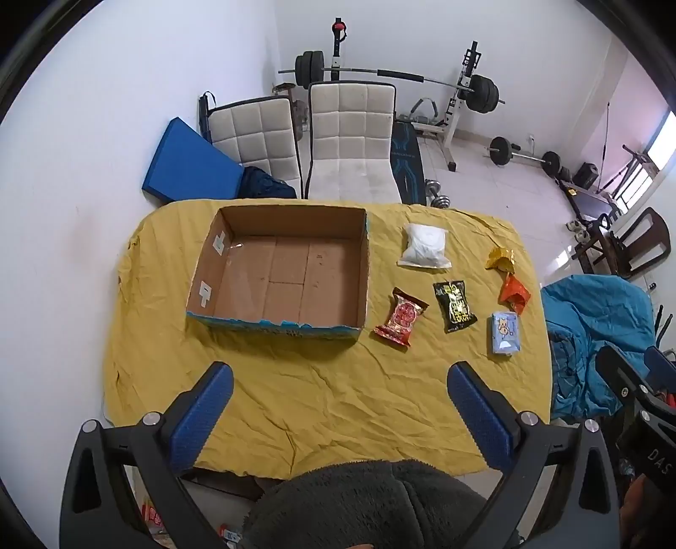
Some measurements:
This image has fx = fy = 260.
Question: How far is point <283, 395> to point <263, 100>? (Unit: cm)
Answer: 86.7 cm

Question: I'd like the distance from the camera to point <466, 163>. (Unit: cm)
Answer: 172.3 cm

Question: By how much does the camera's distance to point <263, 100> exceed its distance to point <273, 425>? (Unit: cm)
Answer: 33.5 cm

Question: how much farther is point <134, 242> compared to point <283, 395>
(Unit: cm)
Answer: 10.0 cm

